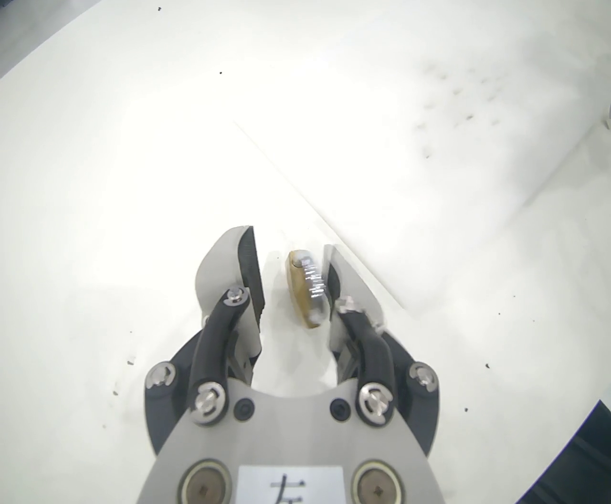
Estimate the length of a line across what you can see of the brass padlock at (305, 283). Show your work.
Real span ≈ 4.1 cm
Edge pixels: (298, 250), (316, 327)
Span in the image = sqrt((316 - 298)^2 + (327 - 250)^2) = 79 px
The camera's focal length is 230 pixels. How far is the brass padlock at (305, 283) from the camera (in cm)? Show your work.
Distance from the camera = focal length * real span / span in the image = 230 * 4.1 / 79 = 11.9 cm
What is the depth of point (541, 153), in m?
0.172
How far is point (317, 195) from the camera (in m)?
0.169
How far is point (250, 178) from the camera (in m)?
0.172
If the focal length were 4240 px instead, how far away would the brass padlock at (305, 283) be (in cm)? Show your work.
Distance from the camera = focal length * real span / span in the image = 4240 * 4.1 / 79 = 220.1 cm
